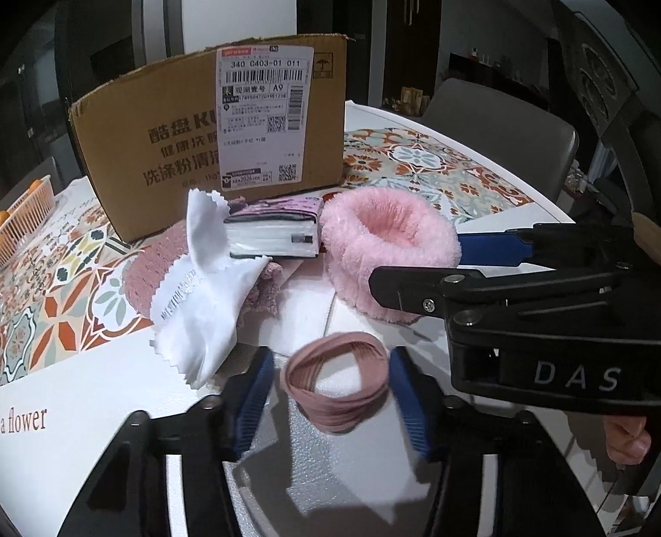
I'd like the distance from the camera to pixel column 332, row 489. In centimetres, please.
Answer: About 8.4 centimetres
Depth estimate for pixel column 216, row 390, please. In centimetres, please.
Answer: About 11.6 centimetres
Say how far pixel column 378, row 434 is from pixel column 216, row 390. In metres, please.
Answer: About 0.083 metres
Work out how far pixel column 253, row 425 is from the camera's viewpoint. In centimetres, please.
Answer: About 8.0 centimetres
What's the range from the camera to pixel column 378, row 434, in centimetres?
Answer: About 10.3 centimetres
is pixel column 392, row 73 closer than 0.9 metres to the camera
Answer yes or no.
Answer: No
